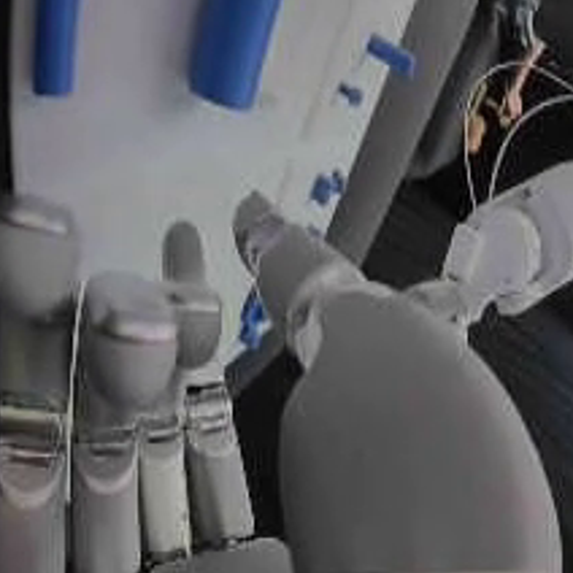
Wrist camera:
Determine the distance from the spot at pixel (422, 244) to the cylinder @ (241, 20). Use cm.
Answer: 214 cm.
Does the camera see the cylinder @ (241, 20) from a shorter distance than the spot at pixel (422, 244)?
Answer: Yes.
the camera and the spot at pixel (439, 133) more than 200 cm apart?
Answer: No.
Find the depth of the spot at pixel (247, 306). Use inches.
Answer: 14 in.
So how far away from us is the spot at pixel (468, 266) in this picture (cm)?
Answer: 36 cm.
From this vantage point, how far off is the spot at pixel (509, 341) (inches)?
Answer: 74 in.
